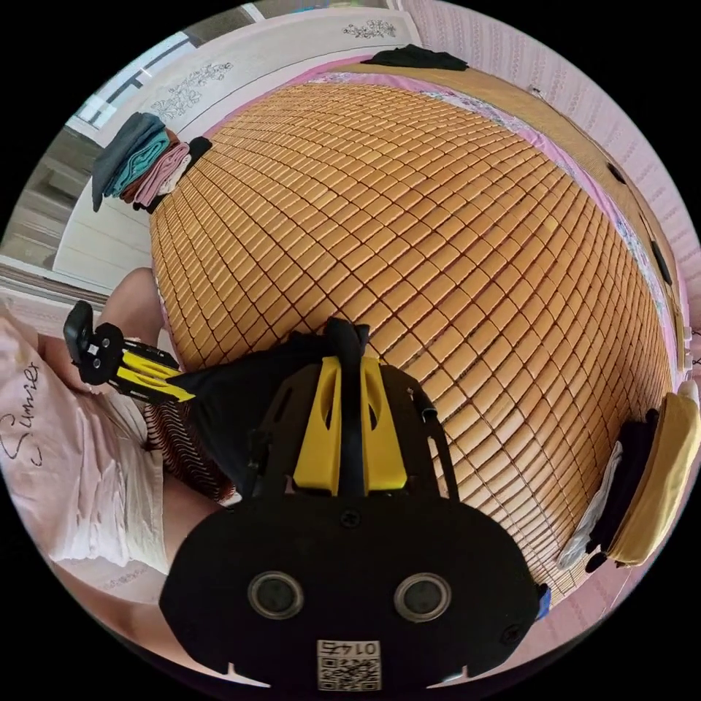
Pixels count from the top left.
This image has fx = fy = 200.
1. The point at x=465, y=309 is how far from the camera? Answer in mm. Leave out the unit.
174
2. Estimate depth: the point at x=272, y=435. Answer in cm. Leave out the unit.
7.1
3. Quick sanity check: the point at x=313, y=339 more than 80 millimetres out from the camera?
Yes.
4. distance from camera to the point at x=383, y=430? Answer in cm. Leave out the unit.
7.4
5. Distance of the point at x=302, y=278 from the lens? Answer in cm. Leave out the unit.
20.8
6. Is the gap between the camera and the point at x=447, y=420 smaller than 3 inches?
No.
